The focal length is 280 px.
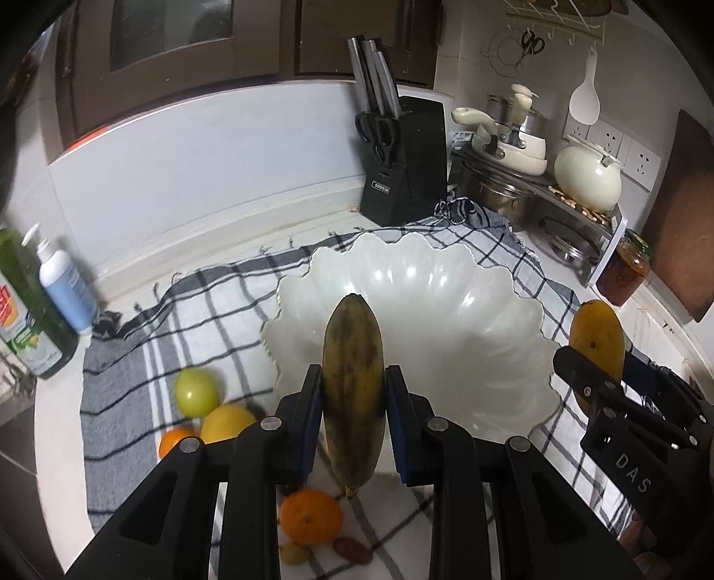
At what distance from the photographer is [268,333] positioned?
21.6 cm

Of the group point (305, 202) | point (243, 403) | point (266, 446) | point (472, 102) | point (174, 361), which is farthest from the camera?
point (472, 102)

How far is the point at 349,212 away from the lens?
0.510 meters

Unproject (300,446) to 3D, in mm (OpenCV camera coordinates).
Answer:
(-15, 40, 68)

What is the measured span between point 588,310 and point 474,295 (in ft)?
0.638

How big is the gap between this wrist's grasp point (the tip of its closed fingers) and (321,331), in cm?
16.1

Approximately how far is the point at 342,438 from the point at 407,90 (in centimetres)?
59.4

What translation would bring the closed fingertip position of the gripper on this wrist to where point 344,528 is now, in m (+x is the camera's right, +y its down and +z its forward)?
(-0.007, 0.146, 0.036)

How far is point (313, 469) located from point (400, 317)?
0.629 ft

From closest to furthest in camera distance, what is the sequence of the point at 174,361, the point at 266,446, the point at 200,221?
the point at 266,446
the point at 174,361
the point at 200,221

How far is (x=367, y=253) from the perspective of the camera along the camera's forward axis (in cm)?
32.3

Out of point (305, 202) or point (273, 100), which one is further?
point (305, 202)

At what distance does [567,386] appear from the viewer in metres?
0.258

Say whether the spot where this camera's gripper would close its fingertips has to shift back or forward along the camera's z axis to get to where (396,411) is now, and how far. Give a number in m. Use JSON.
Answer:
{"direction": "back", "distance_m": 0.047}

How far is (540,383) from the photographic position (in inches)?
8.22

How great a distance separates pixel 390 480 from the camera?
197 millimetres

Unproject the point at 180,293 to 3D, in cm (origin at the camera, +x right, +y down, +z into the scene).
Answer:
(-23.9, -1.4, 32.5)

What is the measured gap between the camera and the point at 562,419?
22.8 cm

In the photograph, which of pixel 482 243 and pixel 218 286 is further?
pixel 482 243

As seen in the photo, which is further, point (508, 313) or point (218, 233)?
point (218, 233)

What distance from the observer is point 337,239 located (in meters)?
0.419

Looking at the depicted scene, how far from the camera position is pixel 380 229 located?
1.394 ft

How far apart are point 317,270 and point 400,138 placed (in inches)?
9.43

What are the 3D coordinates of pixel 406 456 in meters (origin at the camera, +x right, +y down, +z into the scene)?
(0.014, 0.042, 0.066)

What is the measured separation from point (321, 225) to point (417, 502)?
17.08 inches

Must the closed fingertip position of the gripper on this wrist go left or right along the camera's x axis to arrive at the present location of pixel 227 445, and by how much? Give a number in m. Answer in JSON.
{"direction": "left", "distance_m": 0.038}

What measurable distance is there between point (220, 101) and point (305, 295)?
30.1 cm
